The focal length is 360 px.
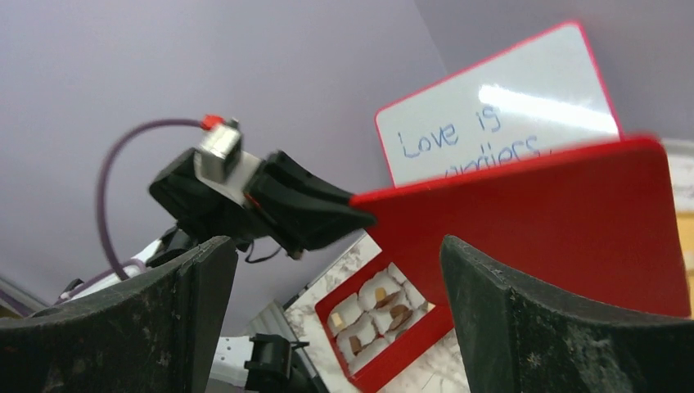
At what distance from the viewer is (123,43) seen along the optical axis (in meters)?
0.635

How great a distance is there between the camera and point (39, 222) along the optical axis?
0.641m

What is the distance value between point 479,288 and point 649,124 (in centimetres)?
76.7

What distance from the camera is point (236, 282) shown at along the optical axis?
0.846 metres

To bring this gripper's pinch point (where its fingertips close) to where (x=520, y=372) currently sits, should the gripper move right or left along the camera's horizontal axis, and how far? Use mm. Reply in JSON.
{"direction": "right", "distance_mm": 44}

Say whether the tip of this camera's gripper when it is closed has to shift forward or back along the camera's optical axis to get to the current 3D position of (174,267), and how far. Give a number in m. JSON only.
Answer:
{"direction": "back", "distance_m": 0.045}

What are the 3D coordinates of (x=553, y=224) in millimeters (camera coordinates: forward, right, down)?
(278, 161, 21)

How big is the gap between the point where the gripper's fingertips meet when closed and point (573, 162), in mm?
180

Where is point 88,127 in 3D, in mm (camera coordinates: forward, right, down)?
(642, -476, -130)

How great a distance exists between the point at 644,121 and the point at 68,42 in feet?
3.394

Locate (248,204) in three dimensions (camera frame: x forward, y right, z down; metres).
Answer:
(0.347, -0.098, 0.006)

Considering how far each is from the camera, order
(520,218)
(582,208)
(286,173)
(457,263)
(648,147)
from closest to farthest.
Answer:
1. (457,263)
2. (648,147)
3. (582,208)
4. (520,218)
5. (286,173)

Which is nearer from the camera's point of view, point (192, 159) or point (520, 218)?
point (520, 218)

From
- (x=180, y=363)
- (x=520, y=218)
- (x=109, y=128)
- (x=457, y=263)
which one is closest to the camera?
(x=180, y=363)

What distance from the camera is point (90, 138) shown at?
0.647m

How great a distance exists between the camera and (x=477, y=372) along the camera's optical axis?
10.5 centimetres

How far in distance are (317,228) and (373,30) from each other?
65.8 cm

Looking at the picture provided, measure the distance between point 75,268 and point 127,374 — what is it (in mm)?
782

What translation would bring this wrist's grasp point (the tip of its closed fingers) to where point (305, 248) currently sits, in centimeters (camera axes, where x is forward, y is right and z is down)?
(23.1, -4.1, 3.5)

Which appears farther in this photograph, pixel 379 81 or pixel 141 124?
pixel 379 81

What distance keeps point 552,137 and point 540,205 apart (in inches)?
17.22

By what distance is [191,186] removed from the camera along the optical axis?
37.8 centimetres

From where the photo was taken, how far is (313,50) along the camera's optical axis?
0.796 meters

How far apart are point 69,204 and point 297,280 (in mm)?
507

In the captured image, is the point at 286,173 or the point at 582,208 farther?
the point at 286,173

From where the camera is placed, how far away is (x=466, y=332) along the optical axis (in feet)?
0.377

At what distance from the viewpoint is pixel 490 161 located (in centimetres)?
68.4
